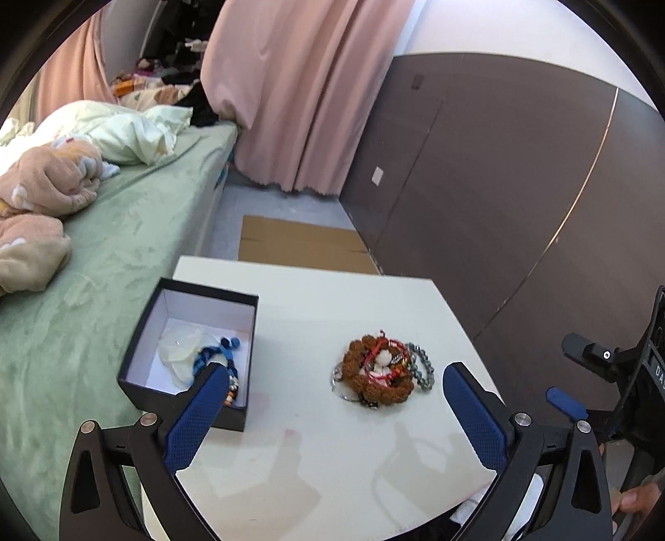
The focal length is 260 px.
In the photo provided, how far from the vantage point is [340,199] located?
178.3 cm

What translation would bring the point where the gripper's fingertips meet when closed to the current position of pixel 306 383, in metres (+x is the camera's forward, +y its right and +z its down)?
(0.115, -0.028, 0.061)

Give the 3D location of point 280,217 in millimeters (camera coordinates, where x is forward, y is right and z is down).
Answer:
(1382, -303, -405)

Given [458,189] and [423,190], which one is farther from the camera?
[423,190]

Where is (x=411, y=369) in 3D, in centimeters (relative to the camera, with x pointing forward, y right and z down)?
(27.6, 8.9, 9.2)

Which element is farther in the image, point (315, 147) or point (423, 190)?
point (315, 147)

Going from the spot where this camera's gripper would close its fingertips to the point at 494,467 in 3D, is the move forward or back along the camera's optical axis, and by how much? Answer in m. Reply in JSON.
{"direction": "back", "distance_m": 0.077}

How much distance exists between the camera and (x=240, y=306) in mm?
235

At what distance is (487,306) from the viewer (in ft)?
2.236

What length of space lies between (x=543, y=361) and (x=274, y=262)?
1.045 metres

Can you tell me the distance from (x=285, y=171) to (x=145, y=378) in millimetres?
1553

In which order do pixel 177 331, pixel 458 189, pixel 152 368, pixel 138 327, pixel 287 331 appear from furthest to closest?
1. pixel 458 189
2. pixel 287 331
3. pixel 177 331
4. pixel 152 368
5. pixel 138 327

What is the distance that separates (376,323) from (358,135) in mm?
1509

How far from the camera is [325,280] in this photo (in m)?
0.378

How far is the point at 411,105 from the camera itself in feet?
3.348

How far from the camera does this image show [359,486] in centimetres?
17.6

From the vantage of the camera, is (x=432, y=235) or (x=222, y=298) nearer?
(x=222, y=298)

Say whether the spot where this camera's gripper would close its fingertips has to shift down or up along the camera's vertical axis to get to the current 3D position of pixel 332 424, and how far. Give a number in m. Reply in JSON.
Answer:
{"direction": "down", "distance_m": 0.094}

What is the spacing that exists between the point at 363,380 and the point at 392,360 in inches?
2.25

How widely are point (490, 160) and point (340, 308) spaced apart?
29.32 inches

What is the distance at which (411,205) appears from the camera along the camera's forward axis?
1053mm

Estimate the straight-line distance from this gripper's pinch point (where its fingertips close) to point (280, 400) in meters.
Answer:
0.127

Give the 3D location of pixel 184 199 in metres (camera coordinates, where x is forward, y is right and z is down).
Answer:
(0.441, -0.310, -0.184)

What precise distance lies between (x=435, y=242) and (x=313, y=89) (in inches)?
43.02

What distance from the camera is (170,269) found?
310 millimetres

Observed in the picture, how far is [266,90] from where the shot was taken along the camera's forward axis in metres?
1.106

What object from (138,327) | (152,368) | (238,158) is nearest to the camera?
(138,327)
